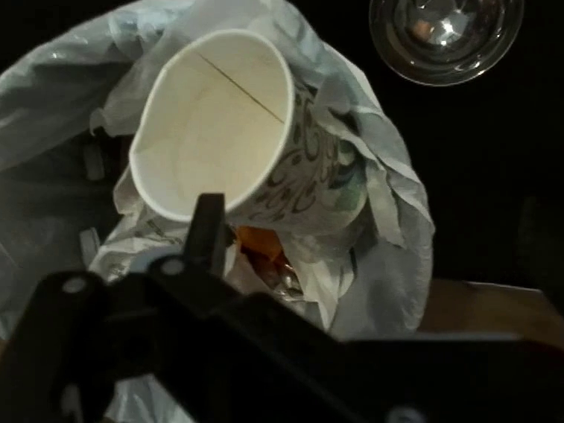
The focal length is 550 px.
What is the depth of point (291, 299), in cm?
39.7
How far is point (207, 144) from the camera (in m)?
0.272
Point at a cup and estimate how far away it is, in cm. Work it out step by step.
Pixel: (233, 141)
Edge pixels: (142, 119), (337, 138)
Size in pixels = sqrt((337 - 142)**2 + (138 - 119)**2) = 196 px
True size ~ 9.4 cm
Distance from the camera = focal length * true size / size in pixels = 550 * 9.4 / 196 = 26.4 cm
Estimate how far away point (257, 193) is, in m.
0.215
